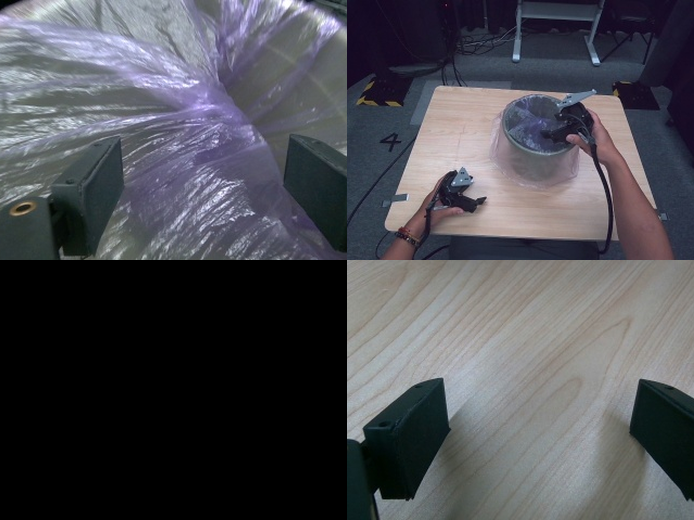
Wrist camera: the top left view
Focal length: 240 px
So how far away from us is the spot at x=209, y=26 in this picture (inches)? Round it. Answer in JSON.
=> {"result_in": 6}
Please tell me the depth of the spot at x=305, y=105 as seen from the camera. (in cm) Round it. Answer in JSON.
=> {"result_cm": 14}
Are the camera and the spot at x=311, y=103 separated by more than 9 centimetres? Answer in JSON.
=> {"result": true}
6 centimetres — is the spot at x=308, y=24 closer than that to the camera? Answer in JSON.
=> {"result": false}
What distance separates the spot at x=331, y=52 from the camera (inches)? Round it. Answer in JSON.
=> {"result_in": 5}
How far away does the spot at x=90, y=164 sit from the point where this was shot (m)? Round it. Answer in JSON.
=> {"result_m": 0.07}
